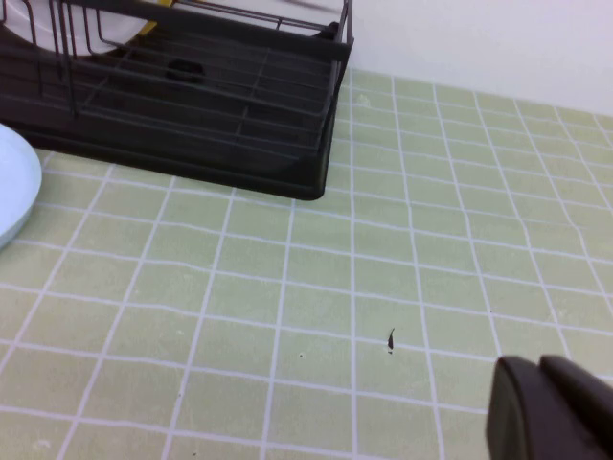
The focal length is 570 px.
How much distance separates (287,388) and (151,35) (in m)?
0.367

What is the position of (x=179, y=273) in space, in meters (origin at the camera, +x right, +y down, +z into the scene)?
(-0.072, 0.022, 0.350)

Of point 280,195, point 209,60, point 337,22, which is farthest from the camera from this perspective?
point 337,22

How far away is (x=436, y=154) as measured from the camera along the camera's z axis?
20.40 inches

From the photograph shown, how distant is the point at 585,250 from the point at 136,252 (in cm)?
34.4

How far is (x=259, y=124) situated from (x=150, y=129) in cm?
8.3

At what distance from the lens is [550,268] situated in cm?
43.4

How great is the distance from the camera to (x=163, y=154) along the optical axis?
1.363ft

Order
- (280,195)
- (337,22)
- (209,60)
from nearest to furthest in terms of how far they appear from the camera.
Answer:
(280,195)
(209,60)
(337,22)

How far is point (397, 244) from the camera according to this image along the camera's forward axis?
1.362 ft

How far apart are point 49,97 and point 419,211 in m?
0.293

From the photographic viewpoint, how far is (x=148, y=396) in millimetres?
289

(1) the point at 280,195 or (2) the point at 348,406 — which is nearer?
(2) the point at 348,406

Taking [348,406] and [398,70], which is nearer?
[348,406]

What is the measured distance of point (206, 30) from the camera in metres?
0.364

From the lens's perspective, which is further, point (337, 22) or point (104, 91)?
point (337, 22)

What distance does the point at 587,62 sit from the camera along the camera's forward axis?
24.18 inches

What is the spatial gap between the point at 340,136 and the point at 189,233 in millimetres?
190

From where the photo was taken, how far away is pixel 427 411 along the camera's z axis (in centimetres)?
31.8

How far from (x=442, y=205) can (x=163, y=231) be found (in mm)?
224

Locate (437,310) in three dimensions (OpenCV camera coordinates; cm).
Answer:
(9.0, 4.8, 37.6)

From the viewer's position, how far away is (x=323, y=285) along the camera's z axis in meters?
0.370

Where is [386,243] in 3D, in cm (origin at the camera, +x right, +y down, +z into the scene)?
(6.3, 0.4, 41.3)
